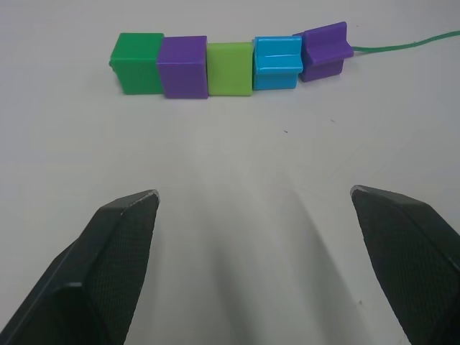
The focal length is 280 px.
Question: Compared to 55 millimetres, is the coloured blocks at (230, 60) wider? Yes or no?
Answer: No

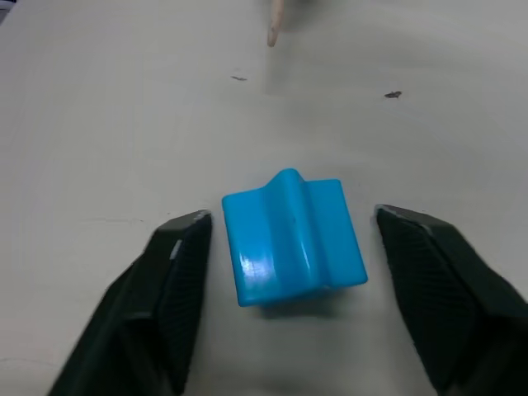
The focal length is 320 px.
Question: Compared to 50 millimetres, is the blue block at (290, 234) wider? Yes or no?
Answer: No

